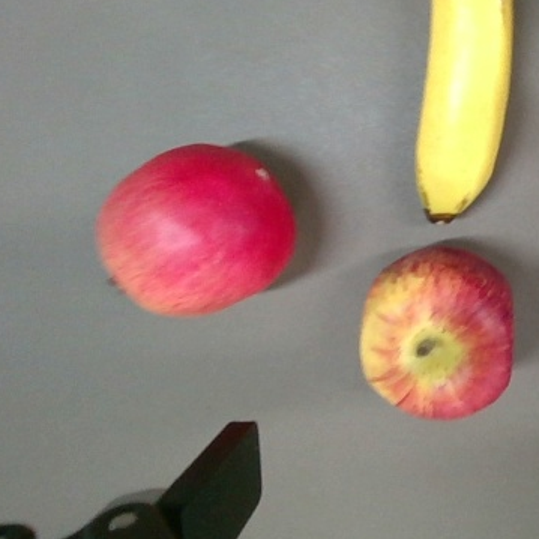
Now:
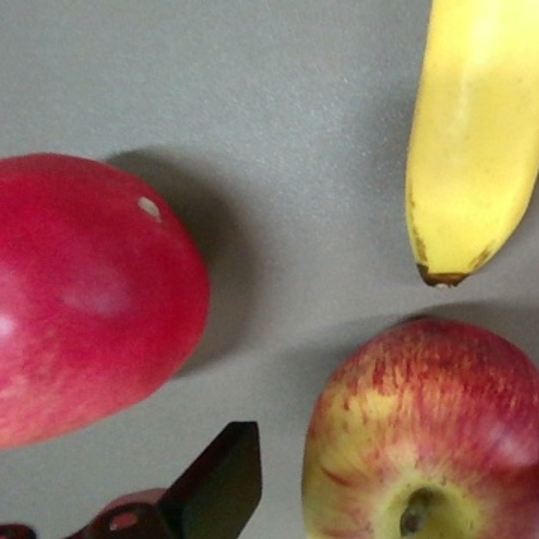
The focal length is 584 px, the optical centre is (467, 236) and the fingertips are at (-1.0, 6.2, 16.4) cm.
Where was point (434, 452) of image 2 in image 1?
[441, 311]
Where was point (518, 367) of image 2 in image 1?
[496, 275]
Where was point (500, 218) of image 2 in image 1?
[473, 178]
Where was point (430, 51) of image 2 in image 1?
[428, 79]
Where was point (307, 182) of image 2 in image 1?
[354, 159]
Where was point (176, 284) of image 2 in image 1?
[279, 220]
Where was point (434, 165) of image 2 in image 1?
[432, 147]
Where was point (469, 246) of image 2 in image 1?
[454, 196]
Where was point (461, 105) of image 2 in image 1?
[447, 111]
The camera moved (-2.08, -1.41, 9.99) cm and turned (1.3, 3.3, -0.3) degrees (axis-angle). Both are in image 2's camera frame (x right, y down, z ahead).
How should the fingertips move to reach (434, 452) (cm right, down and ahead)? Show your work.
Match in image 1: (441, 311)
Lens distortion: small
Corrected for the turn = (441, 311) rotated by (-1.3, -3.3, 0.3) degrees = (407, 325)
Disparity in y = 325 - 452 = -127 px
Pixels from centre = 325 - 236 = 89 px
Depth = (focal length * move down - pixels from centre * move ahead) / disparity = (584 * (-1.41) - 89 * 9.99) / (-127) = (-823.44 - 889.11) / (-127) = -1712.55 / (-127) = 13.5 cm
Right of the camera = (x - centre x) * depth / focal length = (434 - 467) * 13.5 / 584 = -0.8 cm
Down from the camera = (y - centre y) * depth / focal length = (452 - 236) * 13.5 / 584 = 5.0 cm
Offset = (right, down, depth) - fingertips = (-0.8, 5.0, 13.5) - (-1.0, 6.2, 16.4) = (0.2, -1.2, -2.9) cm
Between the fingers? maybe
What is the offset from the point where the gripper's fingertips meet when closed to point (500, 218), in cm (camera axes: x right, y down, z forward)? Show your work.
Match in image 1: (473, 178)
Lens distortion: small
Corrected for the turn = (473, 178) rotated by (-1.3, -3.3, 0.3) degrees = (440, 191)
Disparity in x = 440 - 500 = -60 px
Pixels from centre = 440 - 467 = -27 px
Depth = (focal length * move right - pixels from centre * move ahead) / disparity = (584 * (-2.08) - (-27) * 9.99) / (-60) = (-1214.72 - (-269.73)) / (-60) = -944.99 / (-60) = 15.7 cm
Right of the camera = (x - centre x) * depth / focal length = (500 - 467) * 15.7 / 584 = 0.9 cm
Down from the camera = (y - centre y) * depth / focal length = (218 - 236) * 15.7 / 584 = -0.5 cm
Offset = (right, down, depth) - fingertips = (0.9, -0.5, 15.7) - (-1.0, 6.2, 16.4) = (1.9, -6.7, -0.7) cm
Between the fingers? no
